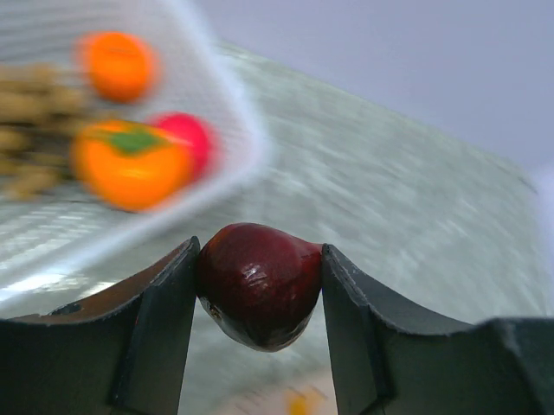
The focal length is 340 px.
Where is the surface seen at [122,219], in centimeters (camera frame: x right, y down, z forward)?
(-16.0, 1.0, 35.2)

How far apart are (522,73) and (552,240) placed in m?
0.412

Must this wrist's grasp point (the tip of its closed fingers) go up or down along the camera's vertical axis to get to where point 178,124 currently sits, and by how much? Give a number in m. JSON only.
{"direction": "up", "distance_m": 0.103}

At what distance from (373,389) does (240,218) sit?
0.356 metres

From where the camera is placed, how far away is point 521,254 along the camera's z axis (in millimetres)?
650

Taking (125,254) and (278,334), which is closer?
(278,334)

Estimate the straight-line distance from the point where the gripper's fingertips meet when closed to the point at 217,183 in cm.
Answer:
18.1

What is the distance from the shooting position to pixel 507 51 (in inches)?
18.34

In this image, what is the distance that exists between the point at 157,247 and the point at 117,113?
0.157 meters

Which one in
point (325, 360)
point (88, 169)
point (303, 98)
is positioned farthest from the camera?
point (303, 98)

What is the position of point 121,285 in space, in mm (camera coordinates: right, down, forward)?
(-43, 21, 93)

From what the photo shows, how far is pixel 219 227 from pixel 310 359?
191mm

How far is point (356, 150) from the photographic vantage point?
53.7 cm

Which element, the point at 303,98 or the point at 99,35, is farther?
the point at 303,98

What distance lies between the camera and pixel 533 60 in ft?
1.560

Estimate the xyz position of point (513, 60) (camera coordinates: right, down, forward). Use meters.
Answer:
(0.340, -0.213, 0.479)

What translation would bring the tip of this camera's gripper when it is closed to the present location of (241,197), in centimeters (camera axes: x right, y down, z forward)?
(-3.8, -3.3, 27.8)

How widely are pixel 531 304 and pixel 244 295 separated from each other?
0.715 m

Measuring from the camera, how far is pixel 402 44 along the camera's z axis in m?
0.473

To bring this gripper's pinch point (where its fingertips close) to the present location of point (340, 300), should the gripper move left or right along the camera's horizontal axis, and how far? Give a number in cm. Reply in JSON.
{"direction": "right", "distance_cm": 2.6}

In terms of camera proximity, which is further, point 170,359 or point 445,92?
point 445,92

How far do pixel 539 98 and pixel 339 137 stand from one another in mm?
335

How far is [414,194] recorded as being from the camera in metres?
0.566

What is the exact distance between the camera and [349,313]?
0.093 m

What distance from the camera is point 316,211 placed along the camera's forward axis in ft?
1.544

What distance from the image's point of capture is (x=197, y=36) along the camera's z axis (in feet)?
1.153

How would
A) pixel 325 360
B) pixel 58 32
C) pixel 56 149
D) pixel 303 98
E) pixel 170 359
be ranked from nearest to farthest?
pixel 170 359 < pixel 56 149 < pixel 58 32 < pixel 325 360 < pixel 303 98
